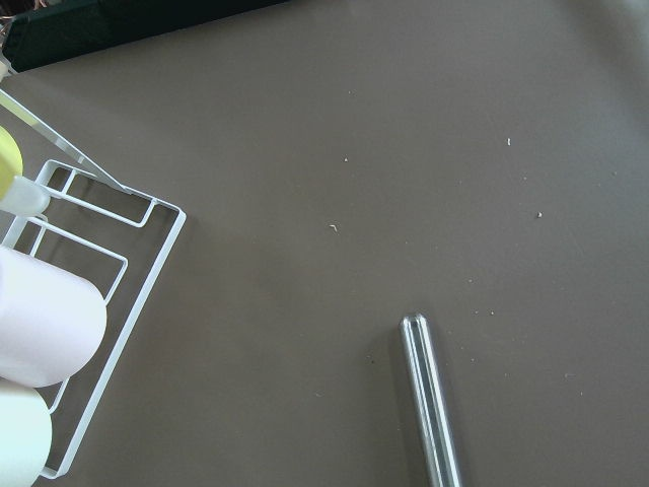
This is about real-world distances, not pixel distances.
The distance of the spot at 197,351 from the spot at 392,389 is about sixteen centimetres.
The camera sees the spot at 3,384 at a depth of twenty-eight centimetres.
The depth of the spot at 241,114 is forty-three centimetres.
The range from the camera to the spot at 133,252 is forty centimetres.
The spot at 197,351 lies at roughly thirty-eight centimetres from the camera.
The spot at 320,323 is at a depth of thirty-nine centimetres.
